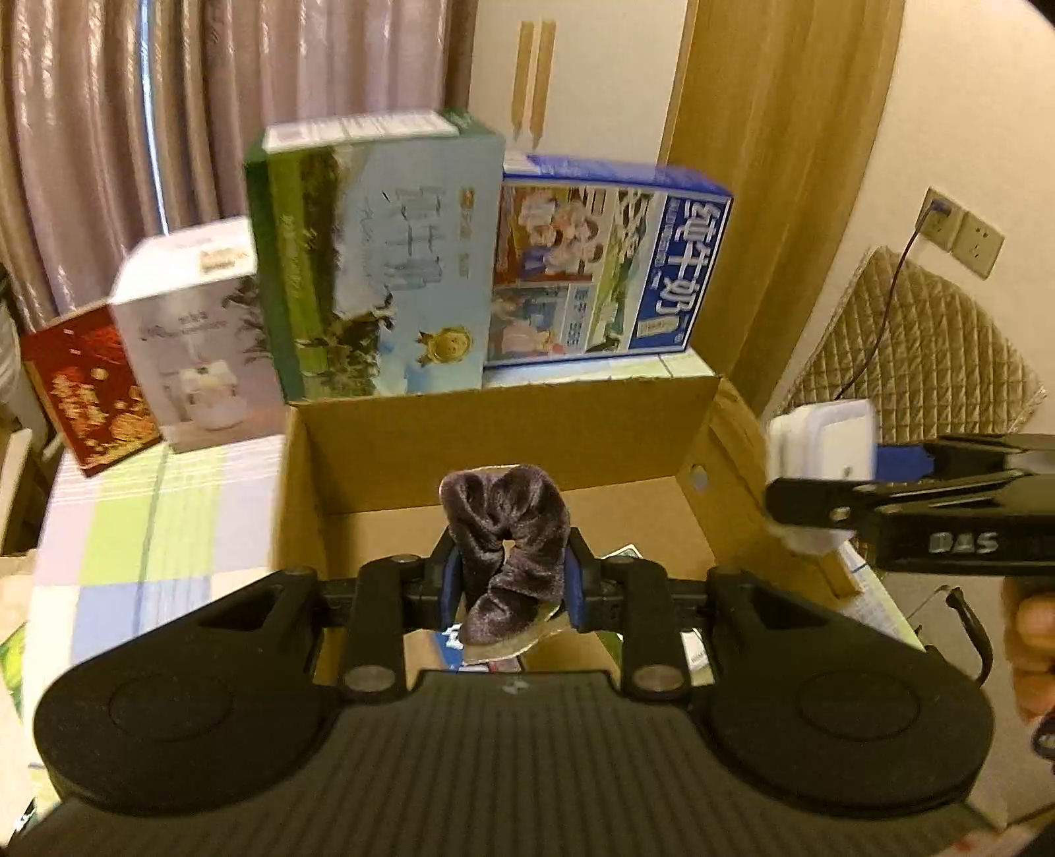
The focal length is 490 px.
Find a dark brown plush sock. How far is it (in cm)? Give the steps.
Location: (508, 528)
Edges: (498, 466), (524, 630)
Size in the image = √((524 − 498)² + (630 − 466)²) = 166 px
Actual size ≈ 4.7 cm
Distance = focal length × actual size ÷ size in the image = 490 × 4.7 ÷ 166 = 13.9 cm
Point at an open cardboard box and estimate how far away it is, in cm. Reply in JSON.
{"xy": [502, 429], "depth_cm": 35.8}
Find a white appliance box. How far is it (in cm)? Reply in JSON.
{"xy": [192, 337], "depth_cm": 34.0}
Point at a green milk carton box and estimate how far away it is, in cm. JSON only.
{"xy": [376, 264], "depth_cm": 37.1}
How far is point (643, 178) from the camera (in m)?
0.446
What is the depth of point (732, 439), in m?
0.362
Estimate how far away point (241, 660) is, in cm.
5.7
